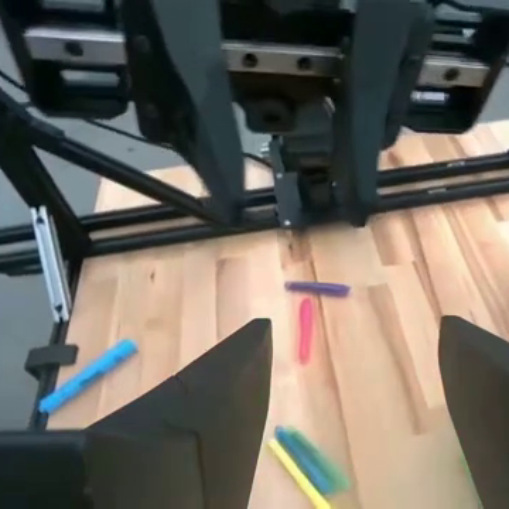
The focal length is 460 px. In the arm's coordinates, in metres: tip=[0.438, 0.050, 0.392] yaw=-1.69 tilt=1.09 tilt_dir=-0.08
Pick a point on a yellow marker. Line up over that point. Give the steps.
Yellow marker: pixel (301, 482)
Where the gripper would land: below the picture
Error right in the picture ≈ -0.054 m
Error up in the picture ≈ 0.077 m
Picture right, in the arm's axes = (cos(yaw), sin(yaw)) = (cos(-1.69), sin(-1.69)) = (-0.119, -0.993)
Picture up, in the arm's axes = (-sin(yaw), cos(yaw)) = (0.993, -0.119)
Move = error right * picture right + error up * picture up = -0.054 * (-0.119, -0.993) + 0.077 * (0.993, -0.119) = (0.083, 0.044) m
Target = tip + move = (0.438, 0.050) + (0.083, 0.044) = (0.521, 0.094) m
Distance to move = sqrt(0.083^2 + 0.044^2) = 0.094 m
Lined up before the move (within 0.02 m)? 0.094 >= 0.02, so no
